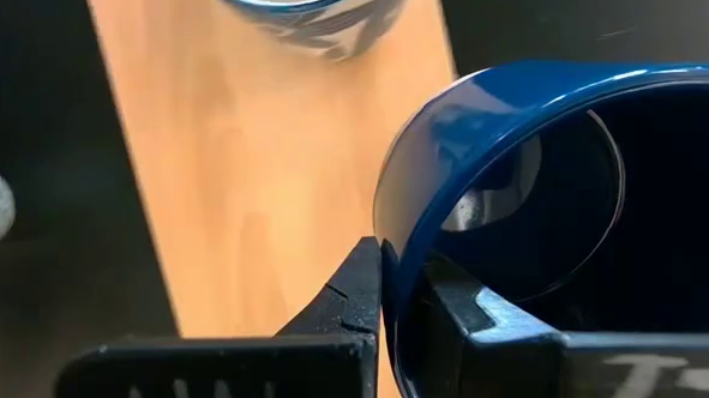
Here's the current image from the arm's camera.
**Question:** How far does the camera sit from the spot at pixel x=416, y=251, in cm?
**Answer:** Its depth is about 8.3cm.

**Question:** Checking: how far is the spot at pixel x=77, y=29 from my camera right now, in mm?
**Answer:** Estimated at 288mm.

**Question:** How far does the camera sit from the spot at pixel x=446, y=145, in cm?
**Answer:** 9.5cm, roughly.

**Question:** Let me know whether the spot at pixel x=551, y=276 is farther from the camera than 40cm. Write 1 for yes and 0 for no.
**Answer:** 0

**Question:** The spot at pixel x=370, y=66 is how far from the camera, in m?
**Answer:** The spot at pixel x=370, y=66 sits about 0.216m away.

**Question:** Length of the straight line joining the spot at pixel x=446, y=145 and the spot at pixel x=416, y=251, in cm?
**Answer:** Straight line: 2.8cm.

